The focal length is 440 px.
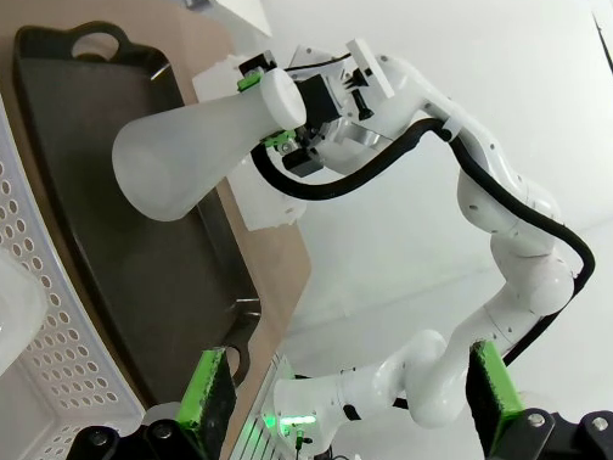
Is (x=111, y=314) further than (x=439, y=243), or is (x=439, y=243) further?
(x=439, y=243)

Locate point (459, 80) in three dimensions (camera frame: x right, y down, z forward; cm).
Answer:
(49.0, -48.3, 131.2)

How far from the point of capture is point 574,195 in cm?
134.3

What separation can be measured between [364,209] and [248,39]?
697 mm

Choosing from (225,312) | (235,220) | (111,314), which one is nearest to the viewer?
(111,314)

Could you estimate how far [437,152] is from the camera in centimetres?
140.4

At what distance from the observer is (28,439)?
0.227m

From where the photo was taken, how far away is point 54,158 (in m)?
0.330

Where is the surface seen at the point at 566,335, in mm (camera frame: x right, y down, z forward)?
(1014, 422, 1492)

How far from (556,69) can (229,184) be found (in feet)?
3.841

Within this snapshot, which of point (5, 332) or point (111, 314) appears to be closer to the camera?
point (5, 332)

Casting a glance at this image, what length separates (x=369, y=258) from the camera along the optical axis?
1573 millimetres

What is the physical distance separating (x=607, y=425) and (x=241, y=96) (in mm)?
335

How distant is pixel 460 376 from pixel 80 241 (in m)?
0.745

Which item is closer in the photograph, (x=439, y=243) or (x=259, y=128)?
(x=259, y=128)

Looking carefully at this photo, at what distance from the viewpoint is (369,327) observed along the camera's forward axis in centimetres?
166.7

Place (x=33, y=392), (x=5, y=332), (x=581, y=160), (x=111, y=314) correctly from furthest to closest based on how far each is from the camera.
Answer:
(x=581, y=160)
(x=111, y=314)
(x=33, y=392)
(x=5, y=332)

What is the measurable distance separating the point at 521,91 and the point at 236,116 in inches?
49.33

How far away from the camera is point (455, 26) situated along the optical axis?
49.39 inches

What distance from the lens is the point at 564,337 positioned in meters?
1.496

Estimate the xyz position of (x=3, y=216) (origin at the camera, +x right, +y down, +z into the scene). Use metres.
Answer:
(-0.179, -0.007, 0.217)

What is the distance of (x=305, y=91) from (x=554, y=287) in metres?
0.446

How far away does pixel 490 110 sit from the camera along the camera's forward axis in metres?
1.320
